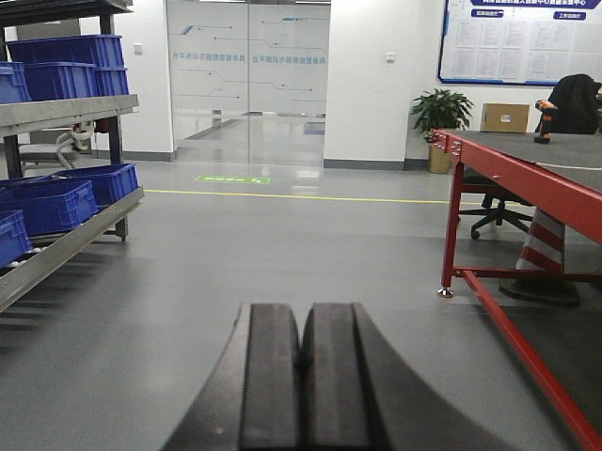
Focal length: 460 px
distance from camera to the striped cone at pixel [538, 258]?
Answer:
Around 7.3 feet.
Let me check the distance from the striped cone at pixel [538, 258] to the spot at pixel [133, 284].
Answer:
Around 6.5 feet.
Give the 3D distance separating the spot at pixel [170, 320] and the spot at pixel [39, 208].
Answer:
Around 2.4 feet.
From where the camera is, is the spot at pixel [324, 223] the more distant one compared to the spot at pixel [82, 38]?
Answer:
Yes.
The spot at pixel [170, 320]: more than 3 feet from the lens or not?
Answer:
Yes.
What's the distance to the spot at pixel [214, 284] from the camera position?
Answer:
Around 7.7 feet.
Estimate the distance from the camera to the spot at pixel [331, 365].
Answer:
Around 0.3 feet.
